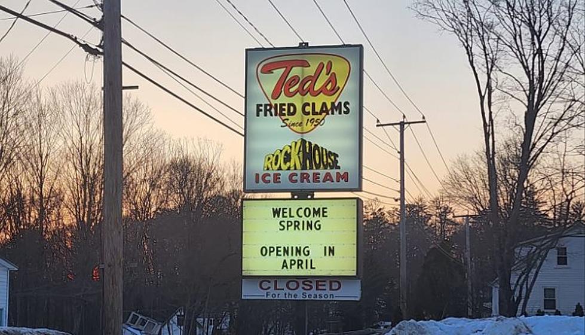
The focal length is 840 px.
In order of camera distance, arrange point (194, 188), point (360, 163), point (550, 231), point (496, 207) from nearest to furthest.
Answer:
point (360, 163) → point (496, 207) → point (550, 231) → point (194, 188)

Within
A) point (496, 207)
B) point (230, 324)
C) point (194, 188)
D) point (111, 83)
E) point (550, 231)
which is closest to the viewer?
point (111, 83)

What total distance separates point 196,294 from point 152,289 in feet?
18.3

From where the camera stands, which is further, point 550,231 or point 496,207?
point 550,231

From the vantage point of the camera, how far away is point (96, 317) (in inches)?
1884

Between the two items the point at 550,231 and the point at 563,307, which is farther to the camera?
the point at 563,307

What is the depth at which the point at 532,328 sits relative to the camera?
12070 mm

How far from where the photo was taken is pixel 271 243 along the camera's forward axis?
16.6m

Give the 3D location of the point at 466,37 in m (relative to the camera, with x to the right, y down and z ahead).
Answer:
(5.74, -4.28, 27.75)

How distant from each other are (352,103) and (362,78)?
0.53 metres

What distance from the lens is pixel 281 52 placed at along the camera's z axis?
17.3 meters

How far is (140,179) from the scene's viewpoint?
53781mm

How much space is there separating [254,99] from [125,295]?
31412mm

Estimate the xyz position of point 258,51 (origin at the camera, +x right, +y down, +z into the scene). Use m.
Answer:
(-0.71, -2.41, 17.48)

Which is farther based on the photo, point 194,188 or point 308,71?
point 194,188

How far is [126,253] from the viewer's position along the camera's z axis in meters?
49.0

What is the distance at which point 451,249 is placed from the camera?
50.3 m

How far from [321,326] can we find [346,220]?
1234 inches

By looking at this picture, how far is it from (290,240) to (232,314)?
28216 millimetres

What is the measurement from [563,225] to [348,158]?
53.3ft

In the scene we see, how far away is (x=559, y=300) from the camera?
4850 cm

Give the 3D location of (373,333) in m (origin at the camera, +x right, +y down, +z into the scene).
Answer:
(2.20, 4.53, 23.03)

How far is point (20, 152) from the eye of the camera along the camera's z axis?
47.8m
